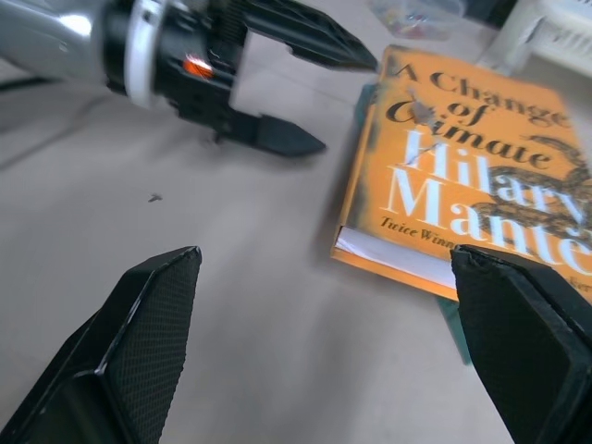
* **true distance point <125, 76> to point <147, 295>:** 17.0 cm
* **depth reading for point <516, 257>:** 8.2 cm
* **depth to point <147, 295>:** 7.0 cm
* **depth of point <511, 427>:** 7.0 cm
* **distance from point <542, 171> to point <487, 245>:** 8.8 cm
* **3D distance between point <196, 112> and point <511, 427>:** 20.1 cm
